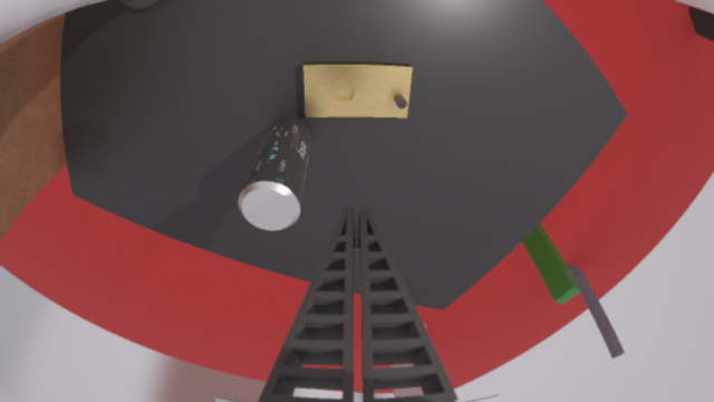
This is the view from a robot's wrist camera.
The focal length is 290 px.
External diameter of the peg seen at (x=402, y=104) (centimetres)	1.1 centimeters
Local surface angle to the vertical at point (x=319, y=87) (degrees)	90 deg
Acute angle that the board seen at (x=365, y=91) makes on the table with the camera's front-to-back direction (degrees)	84 deg
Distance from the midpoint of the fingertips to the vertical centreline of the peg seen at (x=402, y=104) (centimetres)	5.6 centimeters
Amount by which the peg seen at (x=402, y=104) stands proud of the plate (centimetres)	1.7 centimeters
